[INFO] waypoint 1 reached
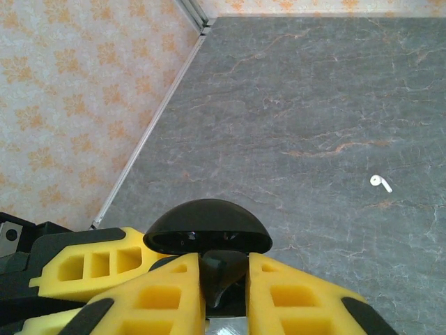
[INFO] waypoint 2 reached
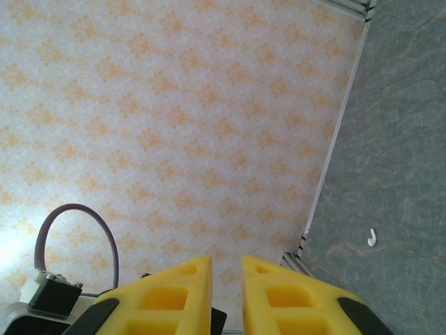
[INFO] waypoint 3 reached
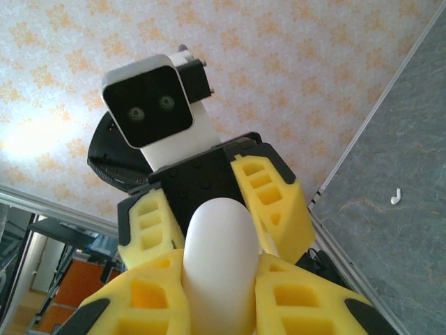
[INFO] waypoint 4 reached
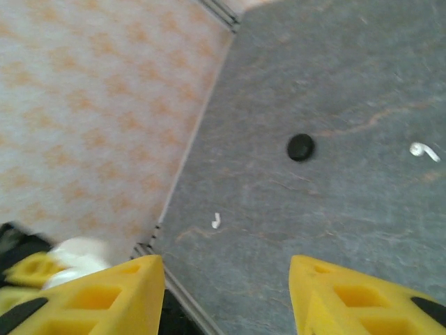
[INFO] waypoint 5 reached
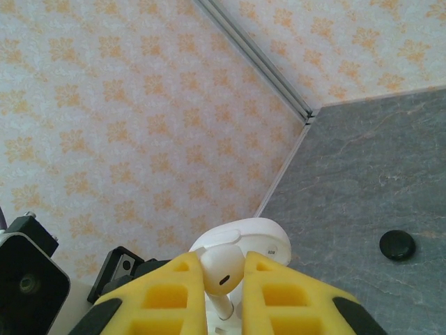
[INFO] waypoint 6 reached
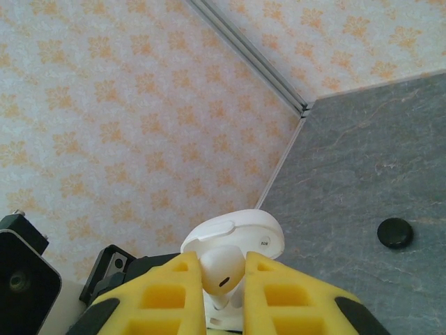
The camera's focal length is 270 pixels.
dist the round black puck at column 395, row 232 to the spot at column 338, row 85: 45 cm.
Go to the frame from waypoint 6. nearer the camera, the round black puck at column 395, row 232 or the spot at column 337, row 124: The round black puck at column 395, row 232.
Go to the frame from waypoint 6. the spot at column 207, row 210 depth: 75 cm.
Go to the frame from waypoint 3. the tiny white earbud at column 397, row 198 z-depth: 54 cm.
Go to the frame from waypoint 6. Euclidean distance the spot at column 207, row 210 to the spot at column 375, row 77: 53 cm.
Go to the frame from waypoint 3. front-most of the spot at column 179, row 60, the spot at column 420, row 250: The spot at column 179, row 60.
